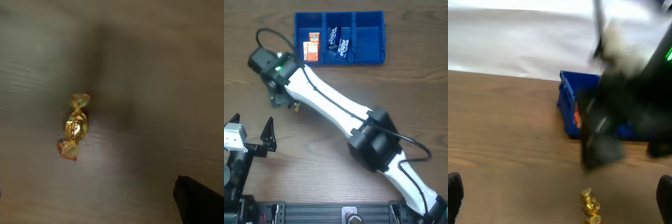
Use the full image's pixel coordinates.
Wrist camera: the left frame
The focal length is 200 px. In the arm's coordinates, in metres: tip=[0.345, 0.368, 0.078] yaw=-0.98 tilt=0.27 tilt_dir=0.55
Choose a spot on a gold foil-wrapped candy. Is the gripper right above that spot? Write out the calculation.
Gold foil-wrapped candy: at (72, 126)
Going straight down, the gripper lands at: (89, 129)
Error right in the picture ≈ -0.014 m
Error up in the picture ≈ 0.004 m
Picture right, in the arm's axes = (cos(yaw), sin(yaw)) = (cos(-0.98), sin(-0.98)) = (0.557, -0.830)
Picture up, in the arm's axes = (-sin(yaw), cos(yaw)) = (0.830, 0.557)
Move = error right · picture right + error up · picture up = -0.014 · (0.557, -0.830) + 0.004 · (0.830, 0.557) = (-0.004, 0.014) m
Target = tip + move = (0.345, 0.368) + (-0.004, 0.014) = (0.341, 0.382) m
Distance to move = √((-0.004)² + 0.014²) = 0.015 m
Lined up (within 0.02 m)? 0.015 < 0.02, so yes
